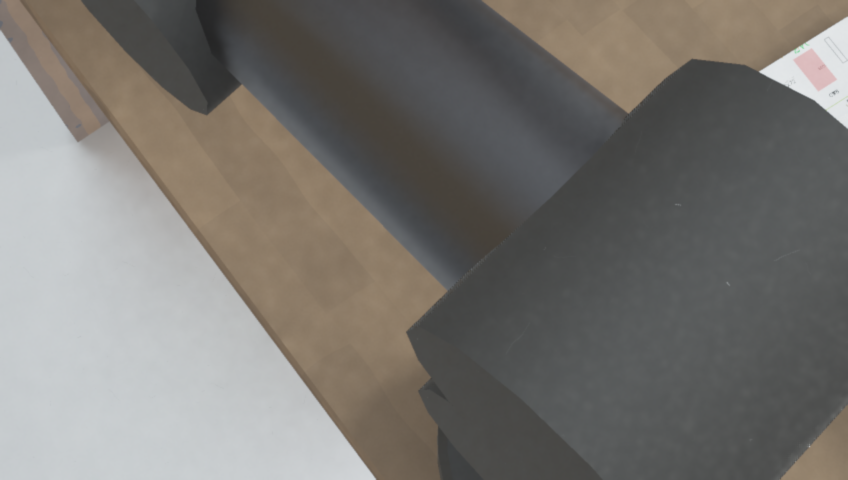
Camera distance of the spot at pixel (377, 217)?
41.9 cm
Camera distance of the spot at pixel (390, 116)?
39.9 cm
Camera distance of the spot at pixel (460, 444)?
45.7 cm
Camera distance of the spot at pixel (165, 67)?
51.5 cm
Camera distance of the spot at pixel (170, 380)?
126.2 cm
